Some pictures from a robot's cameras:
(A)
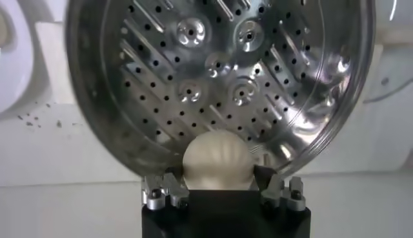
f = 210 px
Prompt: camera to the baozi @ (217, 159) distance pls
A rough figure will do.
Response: 224mm.

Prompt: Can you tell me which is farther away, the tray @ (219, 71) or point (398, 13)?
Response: Point (398, 13).

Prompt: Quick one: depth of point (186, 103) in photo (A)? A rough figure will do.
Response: 296mm.

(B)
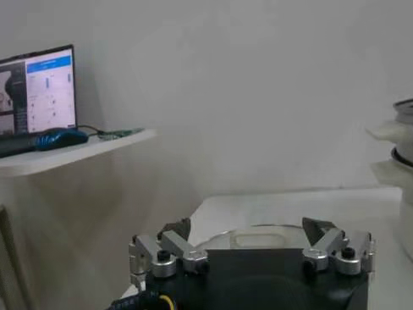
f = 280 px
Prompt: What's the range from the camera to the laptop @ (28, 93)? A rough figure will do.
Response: 883mm.

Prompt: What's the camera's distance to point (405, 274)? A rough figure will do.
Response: 344mm.

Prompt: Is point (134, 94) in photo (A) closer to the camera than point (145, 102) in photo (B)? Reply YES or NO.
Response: YES.

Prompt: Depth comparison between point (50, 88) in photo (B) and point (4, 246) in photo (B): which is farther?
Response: Point (4, 246) in photo (B).

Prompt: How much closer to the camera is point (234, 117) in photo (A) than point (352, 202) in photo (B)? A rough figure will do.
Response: 290mm.

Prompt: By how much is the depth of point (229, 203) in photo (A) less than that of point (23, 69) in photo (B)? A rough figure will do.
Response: 741mm.

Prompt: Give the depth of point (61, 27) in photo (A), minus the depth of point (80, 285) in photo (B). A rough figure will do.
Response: -909mm.

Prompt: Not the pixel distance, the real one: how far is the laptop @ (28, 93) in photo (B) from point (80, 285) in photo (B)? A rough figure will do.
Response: 725mm.

